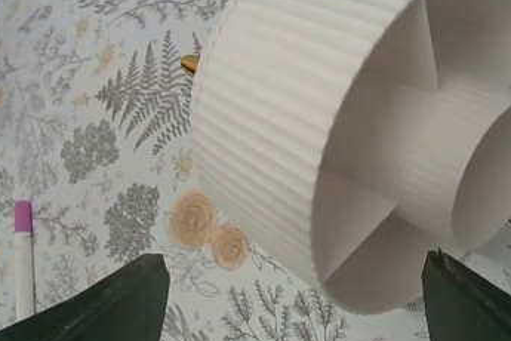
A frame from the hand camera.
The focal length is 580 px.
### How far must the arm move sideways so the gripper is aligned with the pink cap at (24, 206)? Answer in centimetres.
23.6 cm left.

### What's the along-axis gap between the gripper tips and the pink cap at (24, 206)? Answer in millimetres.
227 mm.

